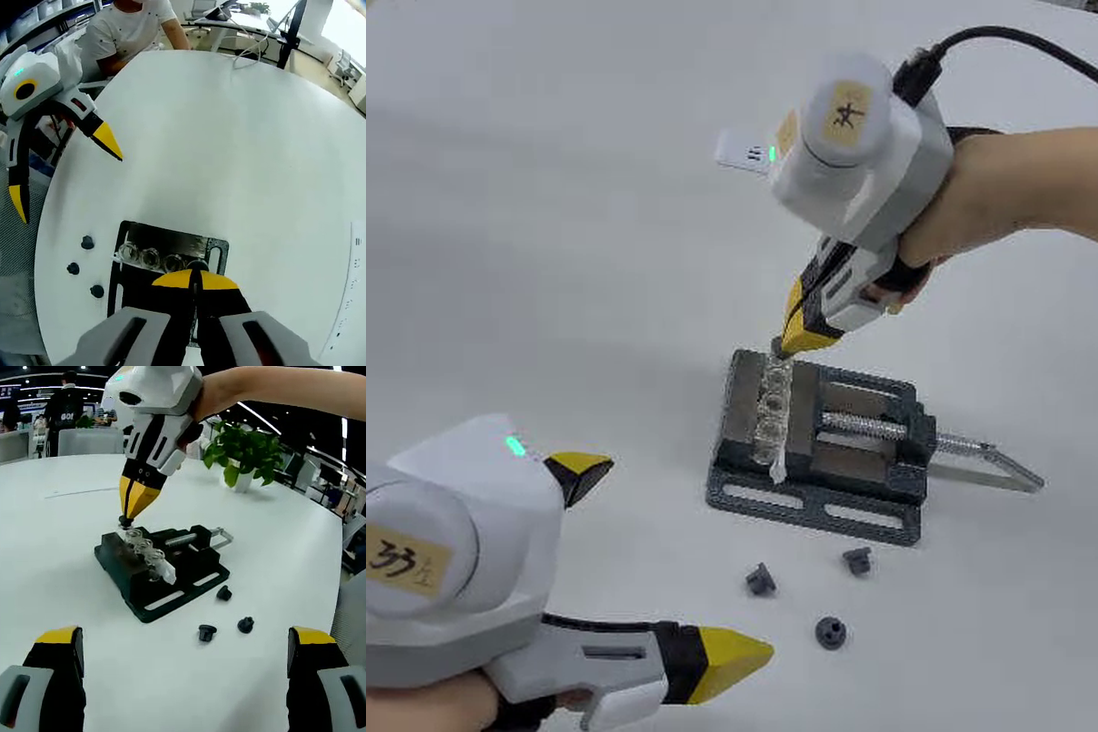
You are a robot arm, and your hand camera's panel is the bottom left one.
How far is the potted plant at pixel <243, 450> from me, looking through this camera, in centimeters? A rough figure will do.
approx. 68 cm
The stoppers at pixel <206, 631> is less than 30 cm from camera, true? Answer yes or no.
yes
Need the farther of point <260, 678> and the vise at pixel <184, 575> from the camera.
the vise at pixel <184, 575>
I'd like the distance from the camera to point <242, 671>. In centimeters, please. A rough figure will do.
approx. 16 cm
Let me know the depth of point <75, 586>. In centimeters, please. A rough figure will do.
approx. 20 cm
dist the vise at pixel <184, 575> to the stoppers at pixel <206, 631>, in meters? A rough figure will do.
approx. 0.08 m
